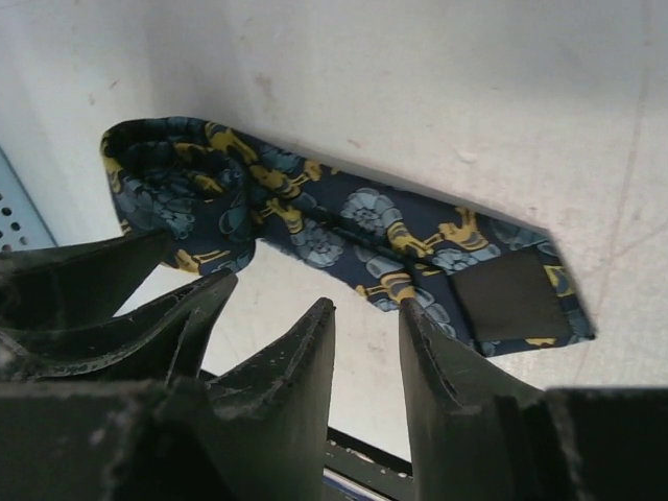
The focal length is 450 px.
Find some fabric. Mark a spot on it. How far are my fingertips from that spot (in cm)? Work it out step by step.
Where the fingertips would meet: pixel (364, 305), depth ≈ 14.9 cm
Fabric: pixel (208, 183), depth ≈ 25.6 cm
Forward = object depth - fingertip depth = 25.6 - 14.9 = 10.7 cm
Right of the fingertips ≈ -9.0 cm
Down from the fingertips ≈ -5.7 cm
Distance = √(forward² + right² + down²) = √(10.7² + (-9.0)² + (-5.7)²) = 15.1 cm
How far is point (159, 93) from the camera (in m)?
0.267
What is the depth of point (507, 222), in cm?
20.0
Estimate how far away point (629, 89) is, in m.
0.156
